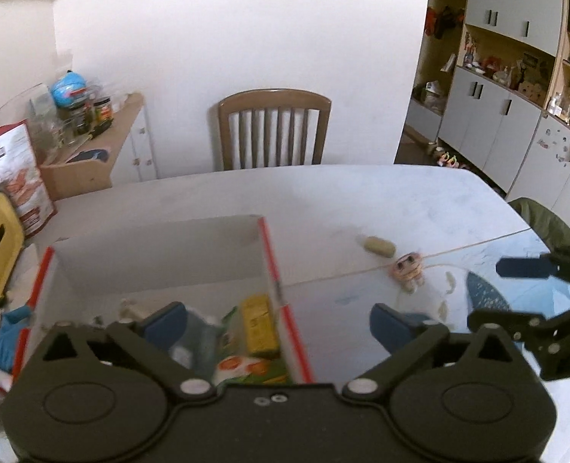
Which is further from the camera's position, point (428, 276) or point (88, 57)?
point (88, 57)

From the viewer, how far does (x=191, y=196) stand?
51.8 centimetres

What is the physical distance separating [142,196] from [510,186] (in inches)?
95.59

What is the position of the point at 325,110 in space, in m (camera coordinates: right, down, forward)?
(0.160, -0.478, 1.049)

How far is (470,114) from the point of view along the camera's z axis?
1.960 metres

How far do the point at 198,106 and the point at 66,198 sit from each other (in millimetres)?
709

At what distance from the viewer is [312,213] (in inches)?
19.83

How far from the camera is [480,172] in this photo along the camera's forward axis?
6.723ft

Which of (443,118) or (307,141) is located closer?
(307,141)

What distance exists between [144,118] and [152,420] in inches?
45.53

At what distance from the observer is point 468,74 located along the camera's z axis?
6.014ft

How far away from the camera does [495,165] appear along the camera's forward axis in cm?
183.4

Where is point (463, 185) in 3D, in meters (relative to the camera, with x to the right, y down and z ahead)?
(0.475, -0.126, 0.643)

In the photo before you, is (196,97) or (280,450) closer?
(280,450)

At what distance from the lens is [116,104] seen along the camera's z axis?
0.804 meters

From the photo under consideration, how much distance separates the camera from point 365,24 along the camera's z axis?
3.154 ft

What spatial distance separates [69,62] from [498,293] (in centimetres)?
145.4

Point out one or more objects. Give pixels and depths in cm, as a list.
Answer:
- wooden chair (274, 99): 100.5 cm
- green packet (248, 368): 24.3 cm
- yellow packet (260, 324): 29.8 cm
